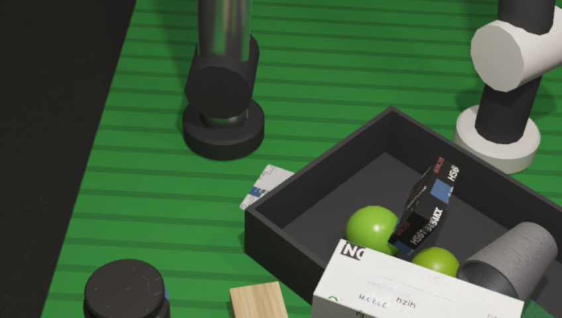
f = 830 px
Looking through the camera, the cup at <513, 261> is about 0.836 meters away.
Point <269, 152> lies at roughly 1.094 meters from the camera.
From the viewpoint, point <342, 153> is farther than the box at <425, 206> by approximately 0.142 meters.
Going straight from the box at <425, 206> to the cup at <513, 261> covers 0.104 meters.
The camera's distance to point <508, 83> comes out to 0.984 meters.
The distance between the lens and point <482, 295> is 0.665 meters.
The distance from the camera to point <553, 294> is 0.938 meters.
